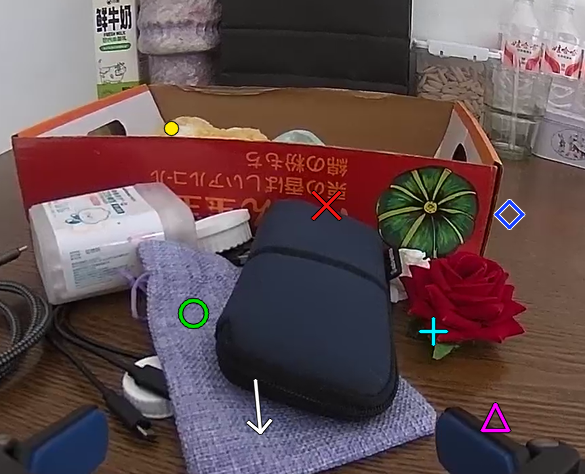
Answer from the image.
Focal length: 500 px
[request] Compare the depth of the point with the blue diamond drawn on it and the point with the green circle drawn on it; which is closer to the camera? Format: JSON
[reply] {"estimate": "point with the green circle drawn on it"}
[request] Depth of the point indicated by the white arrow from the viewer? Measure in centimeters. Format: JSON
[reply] {"estimate_cm": 16.8}
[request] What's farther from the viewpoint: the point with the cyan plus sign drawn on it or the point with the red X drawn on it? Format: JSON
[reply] {"estimate": "point with the red X drawn on it"}
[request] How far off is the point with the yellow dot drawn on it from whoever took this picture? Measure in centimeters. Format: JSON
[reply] {"estimate_cm": 37.8}
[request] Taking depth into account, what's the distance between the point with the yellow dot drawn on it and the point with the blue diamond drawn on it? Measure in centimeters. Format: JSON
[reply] {"estimate_cm": 28.3}
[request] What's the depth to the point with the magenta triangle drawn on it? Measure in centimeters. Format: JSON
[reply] {"estimate_cm": 18.8}
